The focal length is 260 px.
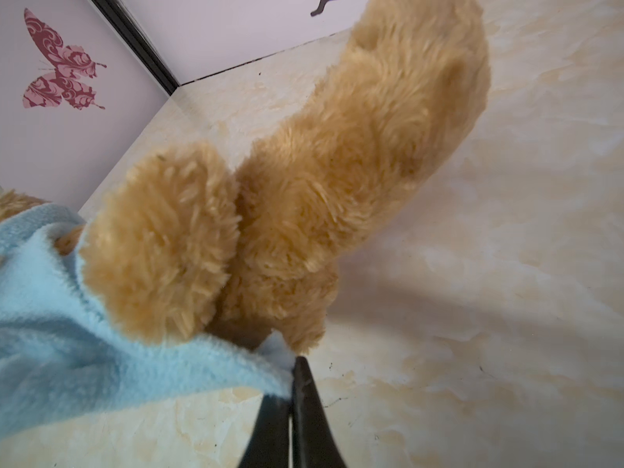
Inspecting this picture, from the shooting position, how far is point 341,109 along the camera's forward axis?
0.295ft

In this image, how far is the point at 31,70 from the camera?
0.468 metres

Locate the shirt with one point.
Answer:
[48, 324]

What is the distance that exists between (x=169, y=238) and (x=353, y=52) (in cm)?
8.5

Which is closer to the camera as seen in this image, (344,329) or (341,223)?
(341,223)

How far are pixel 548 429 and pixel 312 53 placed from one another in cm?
49.2

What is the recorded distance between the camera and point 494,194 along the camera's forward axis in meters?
0.201

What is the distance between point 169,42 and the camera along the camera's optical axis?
603 mm

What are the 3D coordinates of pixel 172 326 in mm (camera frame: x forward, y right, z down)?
(72, -40, 24)

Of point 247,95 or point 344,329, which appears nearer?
point 344,329

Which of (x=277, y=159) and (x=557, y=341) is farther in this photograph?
(x=557, y=341)

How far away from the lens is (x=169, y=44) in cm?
60.8

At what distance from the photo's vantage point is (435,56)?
8.5 centimetres

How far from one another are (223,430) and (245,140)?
1.074ft

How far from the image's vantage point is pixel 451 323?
0.562 ft

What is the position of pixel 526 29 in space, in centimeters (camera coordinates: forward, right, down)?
(27.1, 21.0, -18.9)

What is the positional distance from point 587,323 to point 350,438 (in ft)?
0.452

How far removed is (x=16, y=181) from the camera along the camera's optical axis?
1.541 feet
